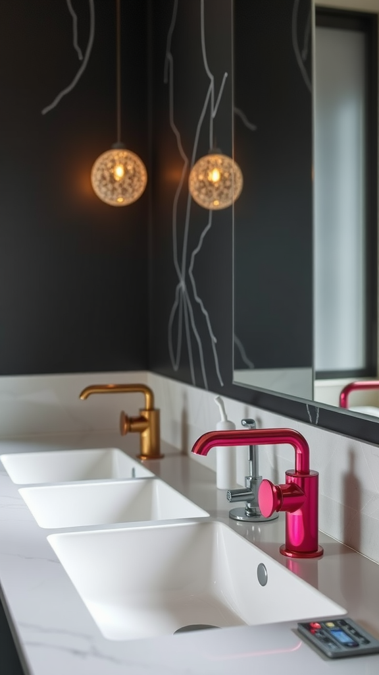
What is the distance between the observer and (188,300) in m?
2.31

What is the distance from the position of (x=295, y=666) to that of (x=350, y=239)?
28.9 inches

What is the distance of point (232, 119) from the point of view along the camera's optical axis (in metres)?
1.95

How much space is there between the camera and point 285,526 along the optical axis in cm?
144

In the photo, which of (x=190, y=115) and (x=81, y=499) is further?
(x=190, y=115)

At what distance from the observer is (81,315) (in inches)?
103

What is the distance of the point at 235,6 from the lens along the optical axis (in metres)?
1.92

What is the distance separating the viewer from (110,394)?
2639 millimetres

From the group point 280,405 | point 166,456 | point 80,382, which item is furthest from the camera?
point 80,382

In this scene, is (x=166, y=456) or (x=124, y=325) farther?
(x=124, y=325)

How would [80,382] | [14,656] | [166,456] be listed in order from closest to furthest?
[14,656] < [166,456] < [80,382]

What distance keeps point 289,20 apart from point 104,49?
114cm

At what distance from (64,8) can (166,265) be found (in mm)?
931

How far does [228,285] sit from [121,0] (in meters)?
1.24

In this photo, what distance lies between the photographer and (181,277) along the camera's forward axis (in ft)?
7.79

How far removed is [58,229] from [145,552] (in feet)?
4.70

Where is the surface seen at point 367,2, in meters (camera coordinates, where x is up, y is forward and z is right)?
(0.56, 1.27, 0.30)

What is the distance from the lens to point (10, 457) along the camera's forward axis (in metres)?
2.19

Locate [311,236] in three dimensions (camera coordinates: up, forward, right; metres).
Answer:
(0.20, 1.52, 0.25)

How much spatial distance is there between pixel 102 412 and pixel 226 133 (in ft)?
3.57

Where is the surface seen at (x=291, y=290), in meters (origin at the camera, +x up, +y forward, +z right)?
(0.10, 1.65, 0.22)

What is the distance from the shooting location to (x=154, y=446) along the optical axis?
2.18 meters
